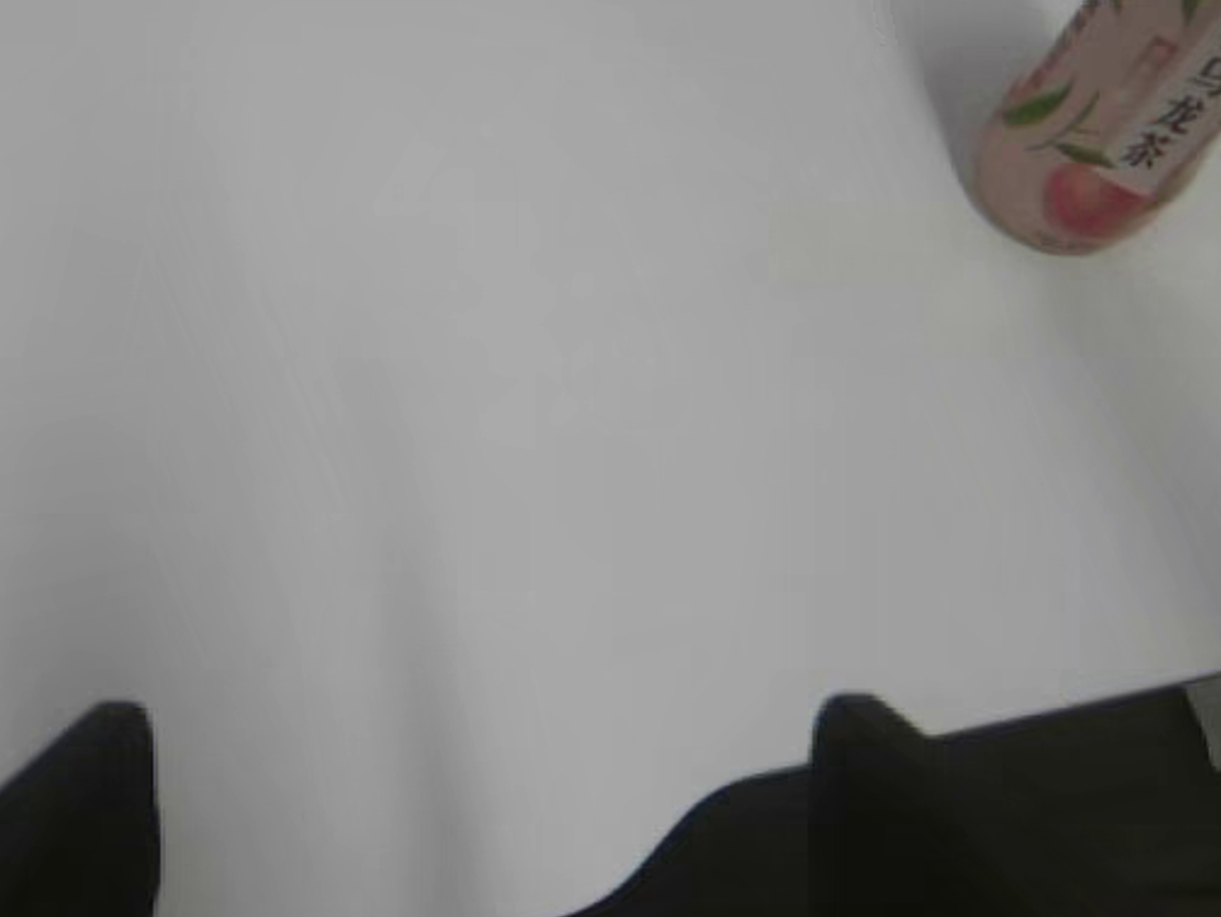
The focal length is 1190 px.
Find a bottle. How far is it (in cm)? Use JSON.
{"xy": [1098, 134], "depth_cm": 36.4}
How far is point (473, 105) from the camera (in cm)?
42.9
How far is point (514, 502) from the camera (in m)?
0.36
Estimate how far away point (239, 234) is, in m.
0.40
